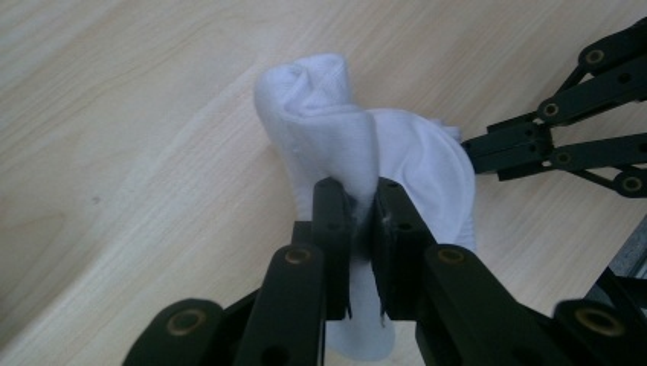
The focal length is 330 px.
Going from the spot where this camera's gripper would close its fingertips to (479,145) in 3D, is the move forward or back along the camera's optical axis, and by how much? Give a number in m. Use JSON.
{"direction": "forward", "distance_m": 0.037}

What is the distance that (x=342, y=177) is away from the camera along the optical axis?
9.5cm

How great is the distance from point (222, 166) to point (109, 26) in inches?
3.22

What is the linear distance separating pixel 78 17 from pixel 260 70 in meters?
0.083

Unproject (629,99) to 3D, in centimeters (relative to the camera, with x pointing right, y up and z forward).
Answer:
(11.1, 3.0, 12.0)

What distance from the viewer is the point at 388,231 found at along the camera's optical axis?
0.077 metres

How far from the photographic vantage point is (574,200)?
20.3 cm

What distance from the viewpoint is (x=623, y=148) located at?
0.118m

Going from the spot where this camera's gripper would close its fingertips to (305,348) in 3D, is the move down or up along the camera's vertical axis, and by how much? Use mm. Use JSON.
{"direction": "down", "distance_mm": 17}

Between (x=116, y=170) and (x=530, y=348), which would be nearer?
(x=530, y=348)

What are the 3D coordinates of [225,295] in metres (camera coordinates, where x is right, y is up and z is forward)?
(-0.048, -0.054, 0.160)

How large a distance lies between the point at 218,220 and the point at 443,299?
0.404 feet

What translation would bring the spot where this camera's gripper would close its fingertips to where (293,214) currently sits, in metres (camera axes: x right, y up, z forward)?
(-0.025, -0.008, 0.053)

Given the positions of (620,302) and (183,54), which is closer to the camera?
(183,54)

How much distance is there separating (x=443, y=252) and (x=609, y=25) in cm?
24.2

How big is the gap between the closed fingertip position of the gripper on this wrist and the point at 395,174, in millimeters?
32

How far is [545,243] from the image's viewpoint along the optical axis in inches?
7.77

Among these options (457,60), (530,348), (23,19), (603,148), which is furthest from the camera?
(457,60)

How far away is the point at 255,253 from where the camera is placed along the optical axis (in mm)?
163

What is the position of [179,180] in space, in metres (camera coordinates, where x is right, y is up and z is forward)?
(-0.068, 0.001, 0.157)

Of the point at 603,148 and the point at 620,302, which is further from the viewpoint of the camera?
the point at 620,302

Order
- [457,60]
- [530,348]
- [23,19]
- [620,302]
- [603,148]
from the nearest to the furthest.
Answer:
1. [530,348]
2. [603,148]
3. [23,19]
4. [457,60]
5. [620,302]

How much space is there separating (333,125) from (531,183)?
0.163 m

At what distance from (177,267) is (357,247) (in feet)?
0.327

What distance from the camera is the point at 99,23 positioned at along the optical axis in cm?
15.0

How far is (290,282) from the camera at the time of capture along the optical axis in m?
0.063

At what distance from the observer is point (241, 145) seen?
0.162 metres
